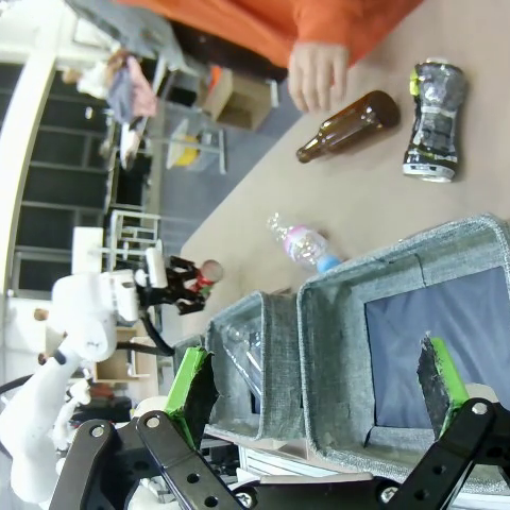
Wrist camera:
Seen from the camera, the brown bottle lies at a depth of 48.6 cm.
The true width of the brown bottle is 5.3 cm.
